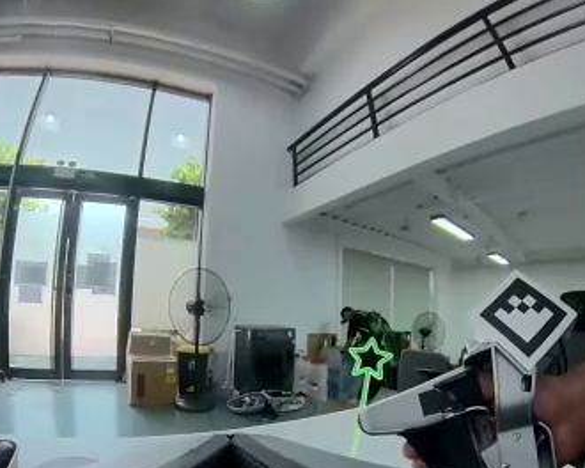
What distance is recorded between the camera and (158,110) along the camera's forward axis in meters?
4.004

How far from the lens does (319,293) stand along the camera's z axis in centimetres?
463.4

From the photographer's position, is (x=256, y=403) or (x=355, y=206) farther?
(x=355, y=206)

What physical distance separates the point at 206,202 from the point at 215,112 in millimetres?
1593

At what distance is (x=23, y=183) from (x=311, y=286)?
4658 mm

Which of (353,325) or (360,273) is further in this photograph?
(360,273)

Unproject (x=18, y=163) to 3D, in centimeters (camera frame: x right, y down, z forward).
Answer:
(-356.9, -124.0, 254.2)

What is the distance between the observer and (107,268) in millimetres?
3011

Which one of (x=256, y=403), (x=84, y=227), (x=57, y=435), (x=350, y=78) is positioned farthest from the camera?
(x=350, y=78)

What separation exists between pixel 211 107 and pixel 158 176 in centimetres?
155.2

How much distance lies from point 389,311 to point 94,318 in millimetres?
5617

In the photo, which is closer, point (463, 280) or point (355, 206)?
point (355, 206)

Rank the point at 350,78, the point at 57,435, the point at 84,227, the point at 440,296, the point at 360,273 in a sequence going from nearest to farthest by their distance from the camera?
the point at 57,435, the point at 84,227, the point at 350,78, the point at 360,273, the point at 440,296

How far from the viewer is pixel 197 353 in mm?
2668

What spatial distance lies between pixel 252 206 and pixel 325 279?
5.884ft

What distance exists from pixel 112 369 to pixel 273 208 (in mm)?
3476

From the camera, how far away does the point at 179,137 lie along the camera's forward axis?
4.092m

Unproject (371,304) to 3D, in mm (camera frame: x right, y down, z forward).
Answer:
(1653, 1374, 5423)

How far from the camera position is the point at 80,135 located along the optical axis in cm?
320.4

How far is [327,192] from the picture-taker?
147.67 inches

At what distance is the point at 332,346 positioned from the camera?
4301 millimetres

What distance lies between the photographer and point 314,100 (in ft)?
15.233

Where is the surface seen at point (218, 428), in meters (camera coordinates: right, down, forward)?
(-0.623, 1.792, 1.979)
